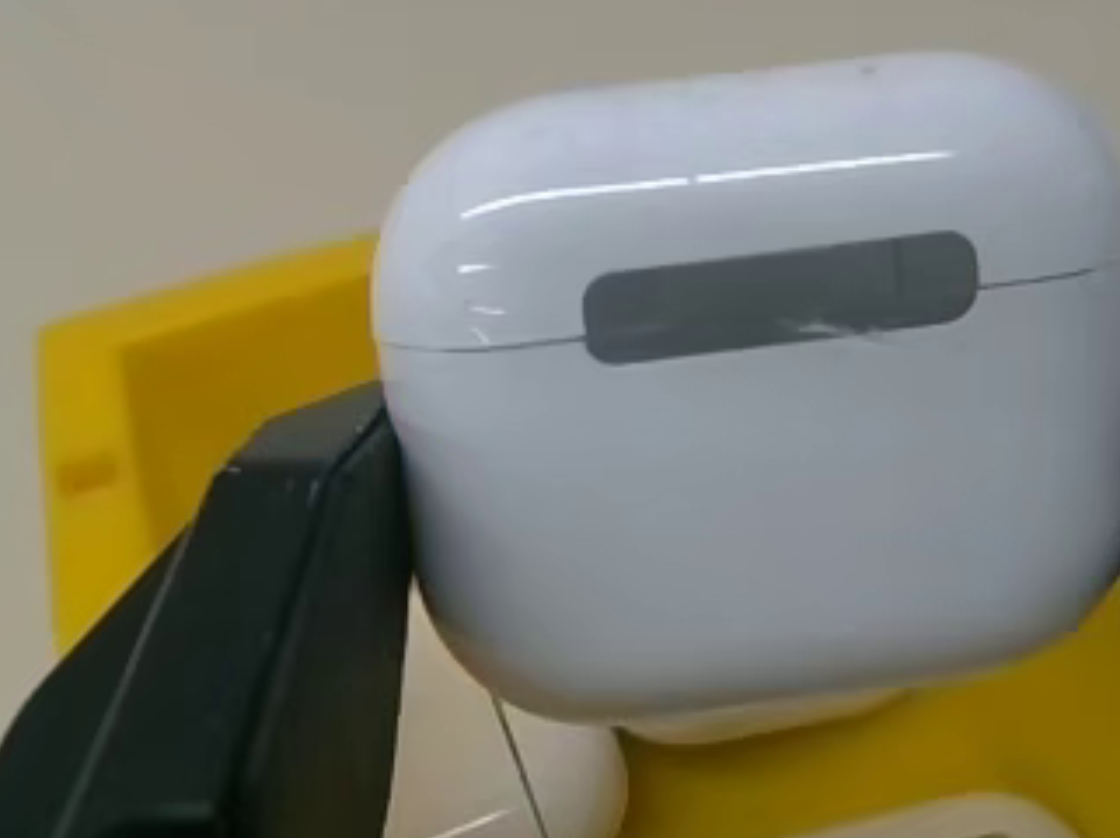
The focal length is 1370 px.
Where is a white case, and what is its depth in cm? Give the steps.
Location: (758, 354)
Edge pixels: (731, 77), (802, 691)
Size in pixels = sqrt((802 - 731)^2 + (691 - 77)^2) = 618 px
Real size: about 4.1 cm
Depth = focal length * real size / size in pixels = 1370 * 4.1 / 618 = 9.1 cm
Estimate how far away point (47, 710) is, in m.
0.065
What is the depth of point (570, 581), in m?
0.088
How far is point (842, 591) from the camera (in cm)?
8.8
